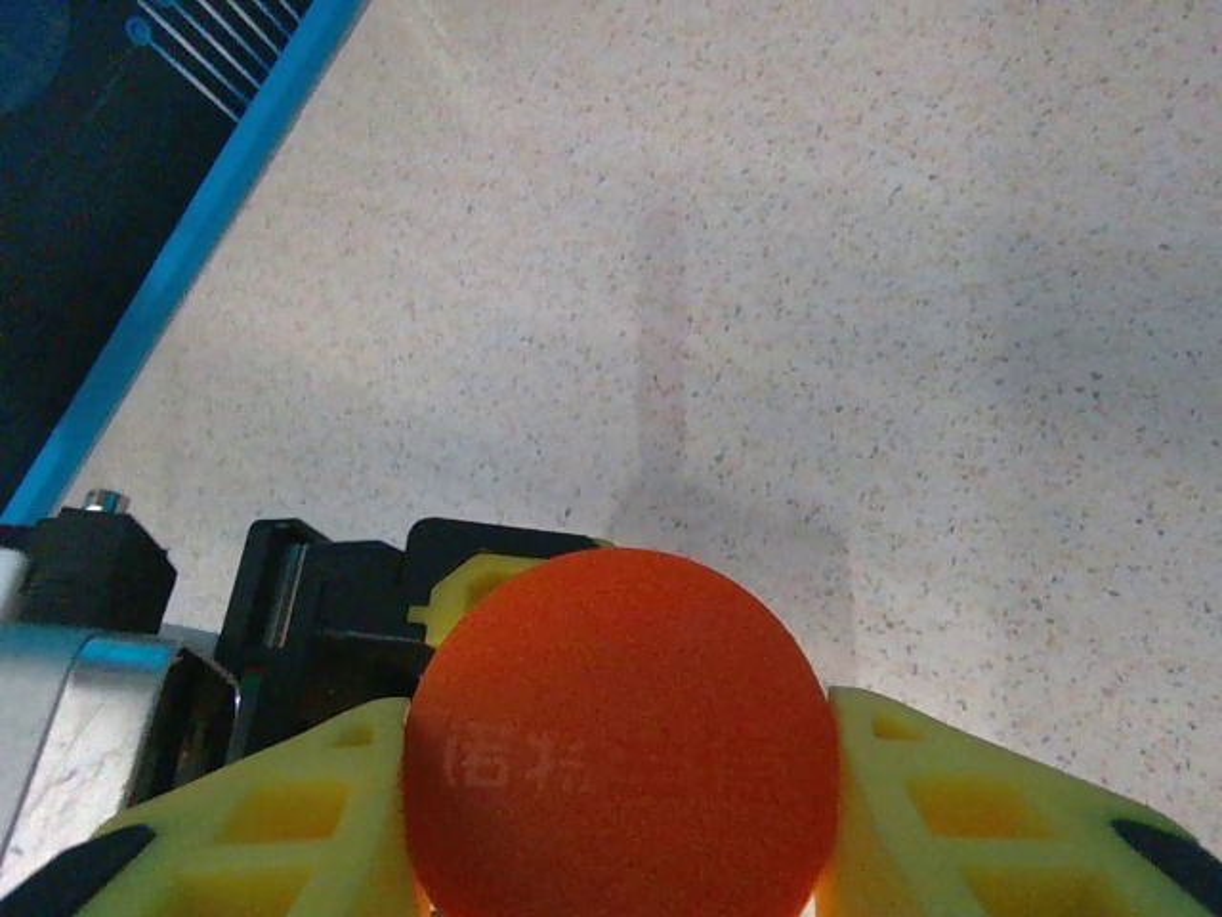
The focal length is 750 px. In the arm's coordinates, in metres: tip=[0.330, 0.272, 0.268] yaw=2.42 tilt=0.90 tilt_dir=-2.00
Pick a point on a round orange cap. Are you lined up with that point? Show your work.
Round orange cap: pixel (621, 736)
Going straight down, the gripper lands at: (624, 743)
Gap right in the picture ~ 0.008 m
Gap up in the picture ~ 0.000 m
Picture right, in the arm's axes = (cos(yaw), sin(yaw)) = (cos(2.42), sin(2.42)) = (-0.751, 0.661)
Picture up, in the arm's axes = (-sin(yaw), cos(yaw)) = (-0.661, -0.751)
Move = gap right * picture right + gap up * picture up = 0.008 * (-0.751, 0.661) + 0.000 * (-0.661, -0.751) = (-0.006, 0.005) m
Goal = tip + move = (0.330, 0.272) + (-0.006, 0.005) = (0.324, 0.277) m
Distance to move = sqrt((-0.006)**2 + 0.005**2) = 0.008 m
Lined up (within 0.02 m)? 0.008 < 0.02, so yes
